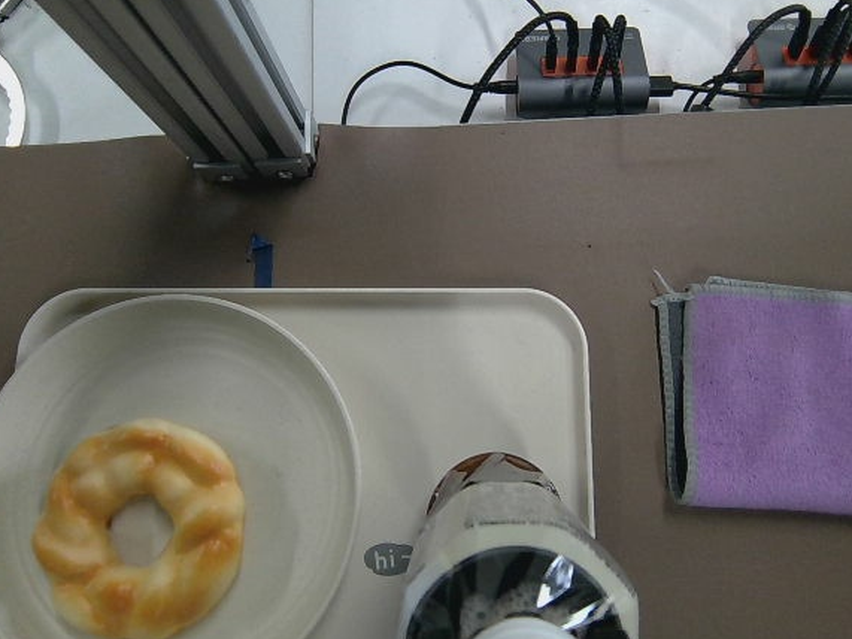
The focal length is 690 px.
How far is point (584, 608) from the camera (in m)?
0.17
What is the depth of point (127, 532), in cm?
35.2
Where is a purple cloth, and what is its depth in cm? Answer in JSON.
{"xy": [806, 408], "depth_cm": 35.9}
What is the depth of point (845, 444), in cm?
35.2
